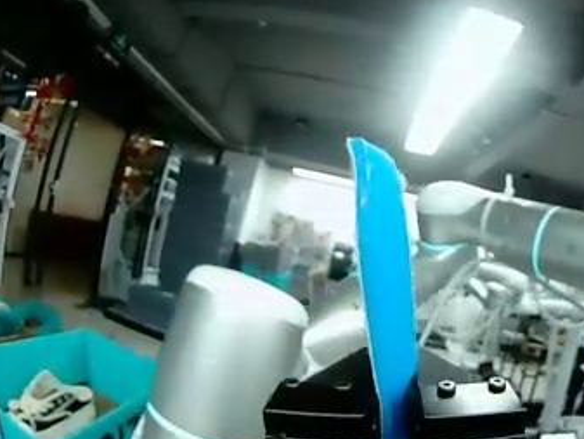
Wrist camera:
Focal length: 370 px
estimated depth of the insole at (383, 314) (m): 0.08
3D dist the insole at (383, 314) to the surface at (583, 136) (m): 3.46
dist the surface at (390, 2) to the surface at (149, 342) (m): 2.45
the surface at (541, 104) distance from lens (m): 2.17
the surface at (186, 28) depth (m): 3.08
viewer distance to the surface at (583, 136) (m): 2.39
the surface at (89, 200) depth (from camera) (m): 3.88
